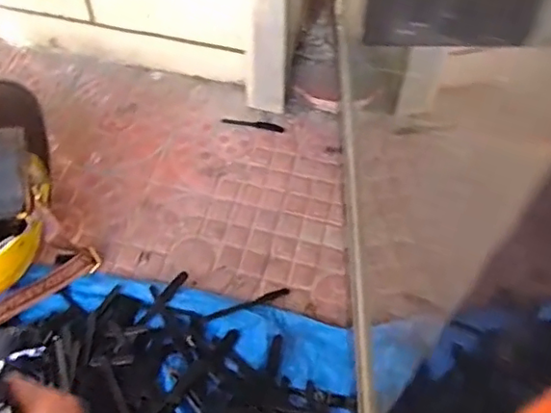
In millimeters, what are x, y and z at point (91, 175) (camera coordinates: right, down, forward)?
(-354, -62, 1087)

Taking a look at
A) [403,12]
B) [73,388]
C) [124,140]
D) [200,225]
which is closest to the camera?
[403,12]

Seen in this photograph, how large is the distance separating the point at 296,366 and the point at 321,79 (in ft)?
1.864

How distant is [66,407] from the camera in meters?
0.373

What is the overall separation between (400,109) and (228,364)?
1.809ft

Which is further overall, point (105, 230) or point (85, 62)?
point (85, 62)

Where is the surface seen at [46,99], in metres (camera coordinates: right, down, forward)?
(-0.490, -0.230, 1.182)

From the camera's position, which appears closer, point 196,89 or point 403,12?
point 403,12

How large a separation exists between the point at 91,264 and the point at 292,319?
351 millimetres

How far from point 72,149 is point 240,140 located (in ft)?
1.095

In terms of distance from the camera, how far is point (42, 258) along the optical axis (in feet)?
3.203

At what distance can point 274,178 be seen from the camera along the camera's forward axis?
107.5 cm

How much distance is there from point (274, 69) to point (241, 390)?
54.8 cm

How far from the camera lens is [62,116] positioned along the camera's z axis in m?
1.167

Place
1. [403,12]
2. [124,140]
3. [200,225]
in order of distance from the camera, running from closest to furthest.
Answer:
[403,12], [200,225], [124,140]

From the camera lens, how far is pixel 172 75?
3.908ft

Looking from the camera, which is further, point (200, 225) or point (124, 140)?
point (124, 140)

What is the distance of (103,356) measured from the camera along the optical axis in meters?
0.873

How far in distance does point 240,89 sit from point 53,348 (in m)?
0.594

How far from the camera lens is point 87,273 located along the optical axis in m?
0.974

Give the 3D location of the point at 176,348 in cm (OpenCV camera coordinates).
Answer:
(-15.1, 21.0, 89.8)

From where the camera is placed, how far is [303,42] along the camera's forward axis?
124.2 cm

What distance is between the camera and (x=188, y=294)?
951mm
